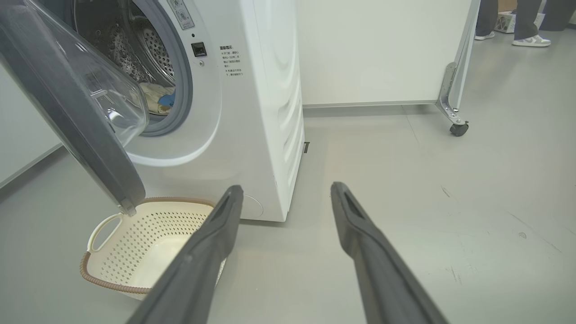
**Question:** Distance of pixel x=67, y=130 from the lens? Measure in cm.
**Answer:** 20.6 cm

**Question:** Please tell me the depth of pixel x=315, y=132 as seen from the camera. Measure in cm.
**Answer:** 98.0 cm

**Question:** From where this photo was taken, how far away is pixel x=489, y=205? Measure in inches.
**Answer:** 23.4 in

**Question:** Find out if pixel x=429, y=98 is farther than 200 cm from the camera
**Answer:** no

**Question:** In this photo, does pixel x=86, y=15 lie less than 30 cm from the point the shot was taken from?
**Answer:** no

